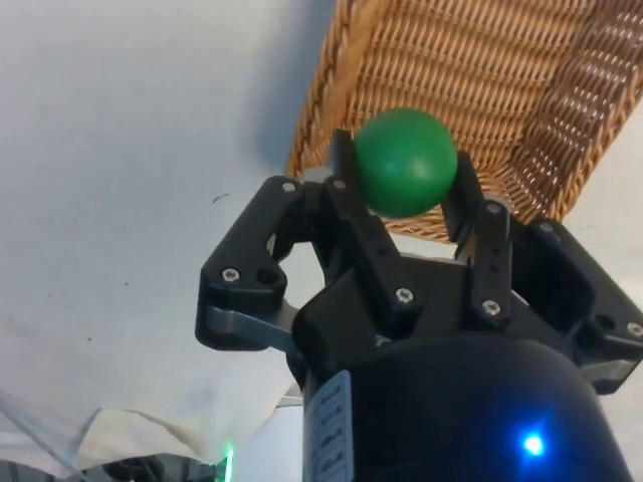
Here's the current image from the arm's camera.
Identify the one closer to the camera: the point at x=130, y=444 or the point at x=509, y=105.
the point at x=509, y=105

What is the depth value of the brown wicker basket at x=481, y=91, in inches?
16.4 in

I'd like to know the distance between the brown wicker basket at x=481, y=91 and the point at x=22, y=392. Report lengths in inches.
21.1 in

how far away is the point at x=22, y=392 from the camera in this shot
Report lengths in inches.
25.0 in

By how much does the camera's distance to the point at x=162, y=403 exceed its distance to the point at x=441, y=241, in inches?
8.5 in

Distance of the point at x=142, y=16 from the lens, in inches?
15.5 in

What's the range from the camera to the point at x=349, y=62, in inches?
14.5 in

